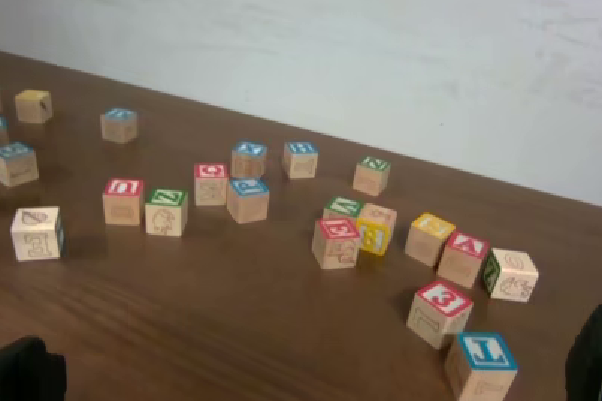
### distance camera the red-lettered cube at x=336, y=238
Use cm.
39.2 centimetres.

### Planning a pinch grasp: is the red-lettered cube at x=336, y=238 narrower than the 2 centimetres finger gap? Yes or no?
No.

